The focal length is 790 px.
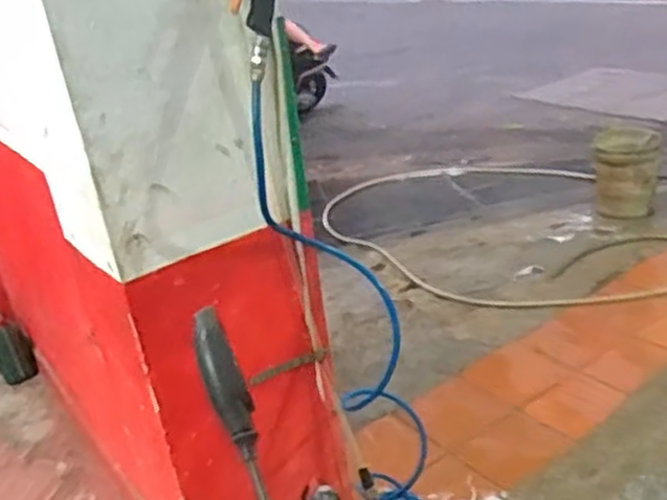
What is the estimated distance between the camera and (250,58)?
1.159m

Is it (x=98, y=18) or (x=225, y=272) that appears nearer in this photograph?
(x=98, y=18)

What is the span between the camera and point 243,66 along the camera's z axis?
1.188 m

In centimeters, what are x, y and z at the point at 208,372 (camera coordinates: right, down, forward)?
(-11.9, 11.8, 75.9)

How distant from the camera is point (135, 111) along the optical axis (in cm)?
113.8

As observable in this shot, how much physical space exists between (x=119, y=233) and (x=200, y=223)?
0.133 meters

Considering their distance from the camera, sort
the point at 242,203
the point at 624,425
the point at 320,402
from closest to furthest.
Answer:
the point at 242,203 → the point at 320,402 → the point at 624,425

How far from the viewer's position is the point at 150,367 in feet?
4.201

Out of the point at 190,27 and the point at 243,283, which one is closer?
the point at 190,27

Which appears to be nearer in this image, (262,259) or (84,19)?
(84,19)

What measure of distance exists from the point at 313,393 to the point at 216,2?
71.4cm

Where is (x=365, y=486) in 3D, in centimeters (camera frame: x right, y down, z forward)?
(6.5, 47.3, 155.4)

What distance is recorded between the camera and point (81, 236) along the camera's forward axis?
1.333 m

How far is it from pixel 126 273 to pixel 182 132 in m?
0.227

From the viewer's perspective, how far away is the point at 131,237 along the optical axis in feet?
3.904

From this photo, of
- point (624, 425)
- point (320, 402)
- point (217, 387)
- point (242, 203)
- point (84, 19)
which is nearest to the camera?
point (217, 387)

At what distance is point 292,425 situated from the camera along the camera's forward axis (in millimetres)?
1469

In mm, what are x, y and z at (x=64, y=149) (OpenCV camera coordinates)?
(-431, -161, 1303)

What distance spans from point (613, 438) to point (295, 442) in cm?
126.5

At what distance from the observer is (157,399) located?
1.312 meters

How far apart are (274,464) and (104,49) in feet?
2.606

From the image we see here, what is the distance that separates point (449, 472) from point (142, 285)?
1405 mm

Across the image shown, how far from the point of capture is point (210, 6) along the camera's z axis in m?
1.143
